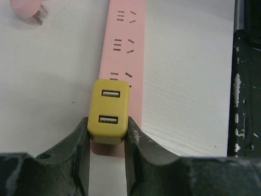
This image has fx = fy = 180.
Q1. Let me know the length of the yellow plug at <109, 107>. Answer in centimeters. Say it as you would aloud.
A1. Four centimetres

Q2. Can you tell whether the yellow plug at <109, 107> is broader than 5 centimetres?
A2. No

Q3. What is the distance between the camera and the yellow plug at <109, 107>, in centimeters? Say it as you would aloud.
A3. Eleven centimetres

